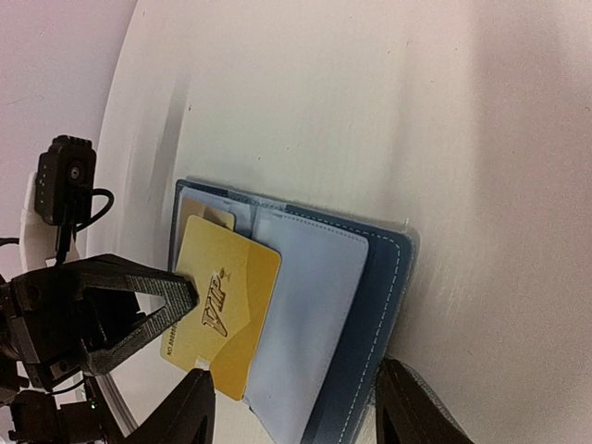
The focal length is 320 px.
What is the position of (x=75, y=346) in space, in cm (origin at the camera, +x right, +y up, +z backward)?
(-12.1, -7.0, -14.2)

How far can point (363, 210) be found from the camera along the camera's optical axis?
110 millimetres

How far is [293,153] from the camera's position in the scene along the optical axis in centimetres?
13.5

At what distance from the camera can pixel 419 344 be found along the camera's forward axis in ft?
0.300

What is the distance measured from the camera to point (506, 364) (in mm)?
71

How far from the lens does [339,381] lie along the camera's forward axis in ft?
0.323

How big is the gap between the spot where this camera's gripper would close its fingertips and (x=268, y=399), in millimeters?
37

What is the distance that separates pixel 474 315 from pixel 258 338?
0.085 m

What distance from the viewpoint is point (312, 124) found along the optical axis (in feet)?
0.421

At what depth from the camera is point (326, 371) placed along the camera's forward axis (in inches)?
4.02

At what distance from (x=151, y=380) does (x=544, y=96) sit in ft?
1.066

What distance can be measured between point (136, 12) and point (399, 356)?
577 mm

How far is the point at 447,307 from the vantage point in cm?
8.6

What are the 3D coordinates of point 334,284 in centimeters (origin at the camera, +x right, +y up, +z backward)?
(1.5, -2.1, -10.4)

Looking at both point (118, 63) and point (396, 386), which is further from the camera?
point (118, 63)

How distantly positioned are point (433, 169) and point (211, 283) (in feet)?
0.358

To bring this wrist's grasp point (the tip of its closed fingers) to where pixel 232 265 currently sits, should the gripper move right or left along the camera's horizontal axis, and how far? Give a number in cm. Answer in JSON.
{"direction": "left", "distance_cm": 2.5}

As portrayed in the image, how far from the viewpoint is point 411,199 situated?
9.7 cm

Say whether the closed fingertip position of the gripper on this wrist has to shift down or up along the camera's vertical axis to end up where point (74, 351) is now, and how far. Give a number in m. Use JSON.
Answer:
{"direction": "down", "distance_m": 0.021}

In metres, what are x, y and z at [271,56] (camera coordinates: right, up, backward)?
(-0.009, 0.086, -0.150)

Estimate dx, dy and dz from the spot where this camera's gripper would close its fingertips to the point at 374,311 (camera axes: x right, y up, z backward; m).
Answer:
(0.027, 0.024, -0.001)

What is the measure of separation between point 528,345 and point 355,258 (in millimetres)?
61

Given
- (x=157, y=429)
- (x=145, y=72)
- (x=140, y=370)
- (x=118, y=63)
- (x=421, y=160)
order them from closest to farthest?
(x=157, y=429) < (x=421, y=160) < (x=140, y=370) < (x=145, y=72) < (x=118, y=63)

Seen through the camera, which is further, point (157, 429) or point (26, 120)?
point (26, 120)

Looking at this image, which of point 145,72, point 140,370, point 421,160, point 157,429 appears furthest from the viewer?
point 145,72

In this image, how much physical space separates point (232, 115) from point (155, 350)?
0.197m

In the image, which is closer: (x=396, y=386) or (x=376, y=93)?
(x=396, y=386)
